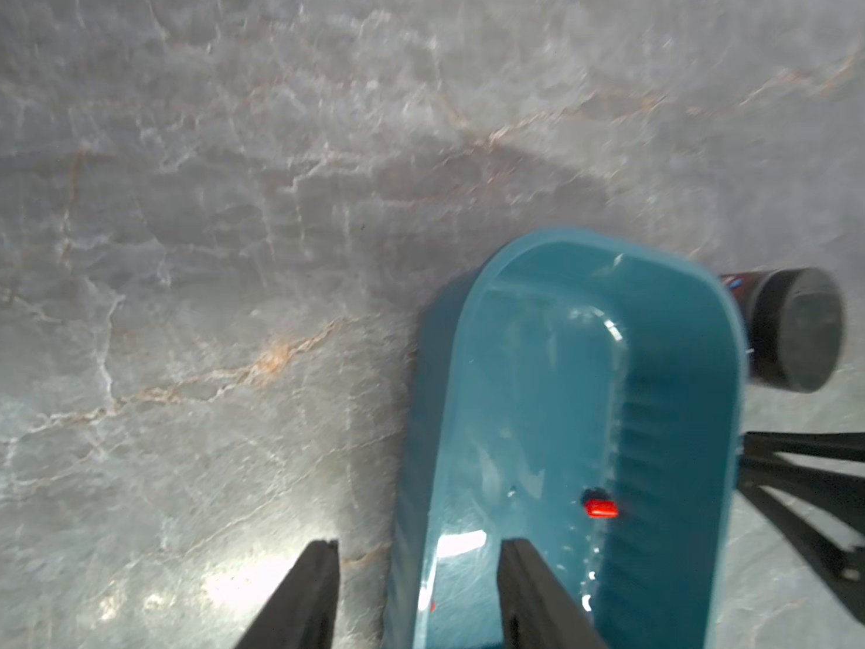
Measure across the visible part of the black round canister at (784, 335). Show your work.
True span: about 6.6 cm
Opposite edges: (781, 269), (788, 390)
Span in the image = sqrt((788 - 781)^2 + (390 - 269)^2) = 121 px
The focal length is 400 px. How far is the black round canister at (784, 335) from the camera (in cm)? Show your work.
Distance = focal length * true span / span in the image = 400 * 6.6 / 121 = 21.8 cm
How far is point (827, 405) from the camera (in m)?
0.352
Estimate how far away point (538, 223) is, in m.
0.228
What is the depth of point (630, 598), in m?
0.228
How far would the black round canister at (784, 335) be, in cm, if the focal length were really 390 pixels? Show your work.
Distance = focal length * true span / span in the image = 390 * 6.6 / 121 = 21.3 cm
